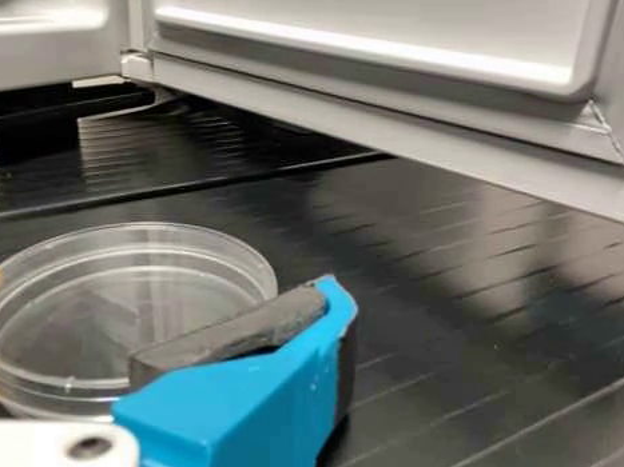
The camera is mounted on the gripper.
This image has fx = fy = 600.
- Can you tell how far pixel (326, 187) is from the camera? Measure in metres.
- 0.339 metres
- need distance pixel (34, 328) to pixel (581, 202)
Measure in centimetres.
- 19.4 centimetres
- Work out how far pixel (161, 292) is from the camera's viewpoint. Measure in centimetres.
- 21.8 centimetres
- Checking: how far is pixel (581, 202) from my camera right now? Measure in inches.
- 8.7 inches
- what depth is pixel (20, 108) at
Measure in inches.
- 14.0 inches
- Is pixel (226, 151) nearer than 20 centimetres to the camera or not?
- no
